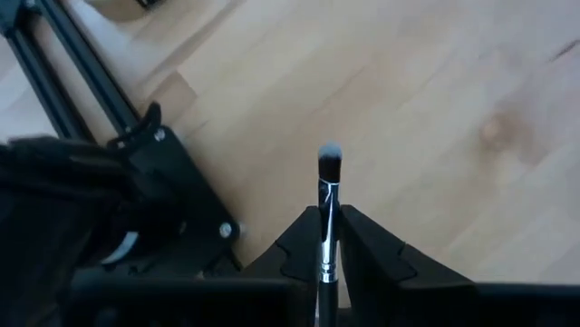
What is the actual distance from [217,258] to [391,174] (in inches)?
5.69

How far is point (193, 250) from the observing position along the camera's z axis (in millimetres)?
222

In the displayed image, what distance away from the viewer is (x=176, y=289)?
1.35 inches

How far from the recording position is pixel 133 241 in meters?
0.194

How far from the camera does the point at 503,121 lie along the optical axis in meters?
0.208

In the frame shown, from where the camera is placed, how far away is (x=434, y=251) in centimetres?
20.1

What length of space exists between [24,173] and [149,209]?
86 millimetres

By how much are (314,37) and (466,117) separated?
0.143 metres

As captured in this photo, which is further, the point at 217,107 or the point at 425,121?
the point at 217,107

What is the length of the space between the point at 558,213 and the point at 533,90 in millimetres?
87

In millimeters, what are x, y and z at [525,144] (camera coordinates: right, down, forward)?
(161, -15, 202)

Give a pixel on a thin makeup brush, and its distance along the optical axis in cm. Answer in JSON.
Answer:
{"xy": [328, 196], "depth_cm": 10.0}

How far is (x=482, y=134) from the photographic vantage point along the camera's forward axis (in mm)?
210

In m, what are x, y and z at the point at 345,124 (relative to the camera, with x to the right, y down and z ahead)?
(0.043, -0.034, 0.238)

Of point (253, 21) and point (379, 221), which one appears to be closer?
point (379, 221)

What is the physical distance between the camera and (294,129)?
0.815 ft

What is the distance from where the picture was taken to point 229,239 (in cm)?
21.8

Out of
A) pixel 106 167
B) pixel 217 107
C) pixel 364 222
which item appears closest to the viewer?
pixel 364 222
